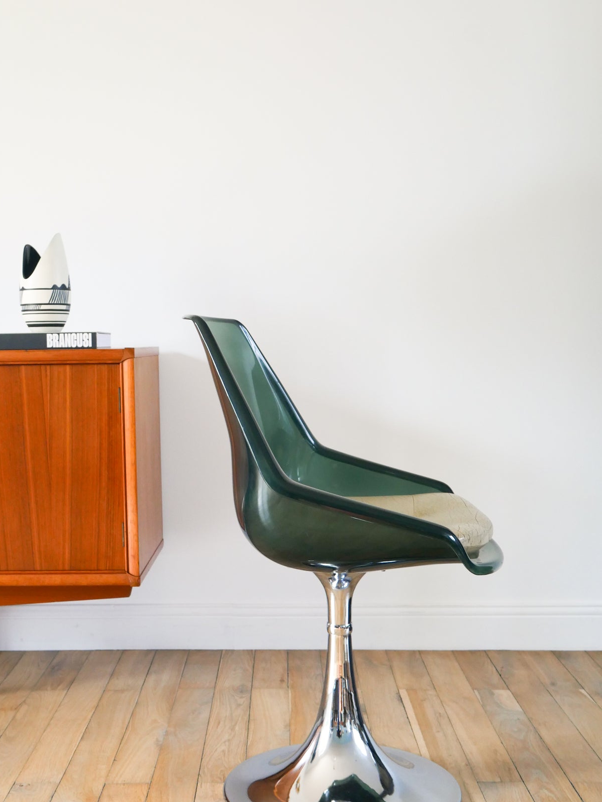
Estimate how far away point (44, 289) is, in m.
1.950
